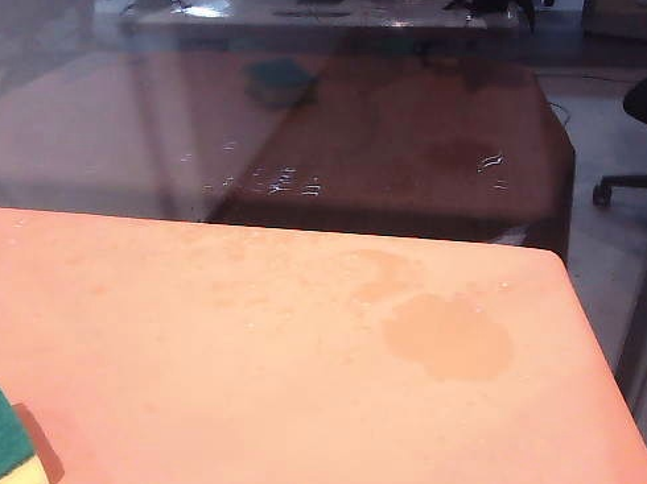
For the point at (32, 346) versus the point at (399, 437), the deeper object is the point at (32, 346).
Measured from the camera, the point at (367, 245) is 48.5cm away.
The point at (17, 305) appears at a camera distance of 43.6cm.
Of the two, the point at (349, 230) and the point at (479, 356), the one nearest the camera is the point at (479, 356).
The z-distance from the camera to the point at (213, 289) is 44.3cm.
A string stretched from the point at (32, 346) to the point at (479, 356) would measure 28.9cm.
